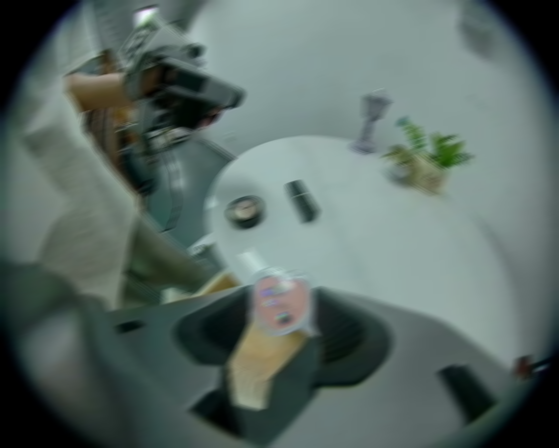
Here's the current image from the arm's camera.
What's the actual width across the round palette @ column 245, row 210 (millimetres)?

48

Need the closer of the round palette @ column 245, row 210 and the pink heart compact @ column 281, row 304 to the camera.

pink heart compact

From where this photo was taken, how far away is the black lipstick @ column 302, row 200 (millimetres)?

192

